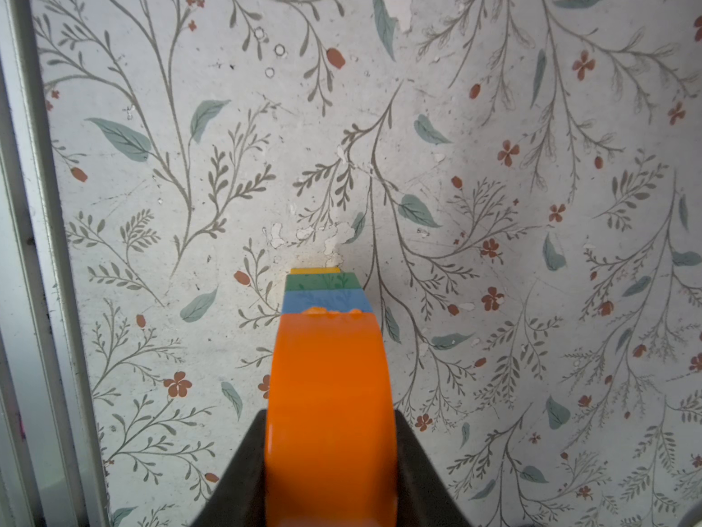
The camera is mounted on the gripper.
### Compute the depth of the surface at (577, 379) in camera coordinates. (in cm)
26.1 cm

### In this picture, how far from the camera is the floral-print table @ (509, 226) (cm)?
21.3 cm

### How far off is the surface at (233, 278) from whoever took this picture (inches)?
7.5 in

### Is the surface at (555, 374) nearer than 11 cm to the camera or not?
No

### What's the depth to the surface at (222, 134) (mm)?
167 mm

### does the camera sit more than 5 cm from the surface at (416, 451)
Yes

